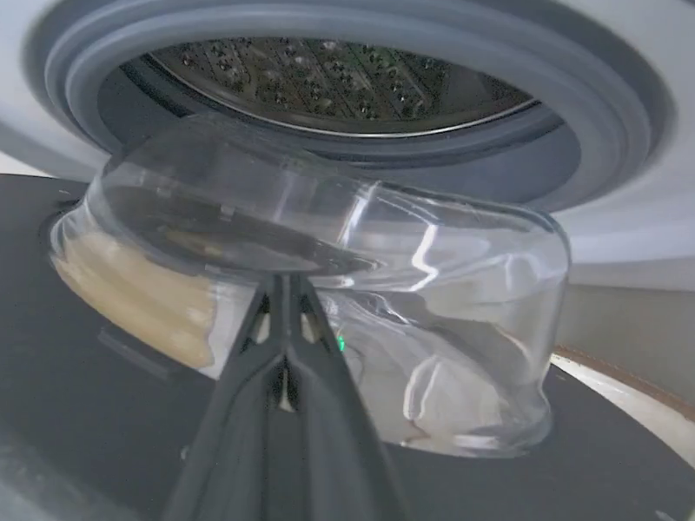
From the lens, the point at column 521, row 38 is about 14.5 centimeters away.
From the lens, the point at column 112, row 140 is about 27.8 centimeters away.
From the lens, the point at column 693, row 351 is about 53.0 centimeters away.
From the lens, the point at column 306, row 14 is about 13.4 centimeters away.
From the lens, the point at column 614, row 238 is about 36.0 centimeters away.
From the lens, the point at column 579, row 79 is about 16.4 centimeters away.
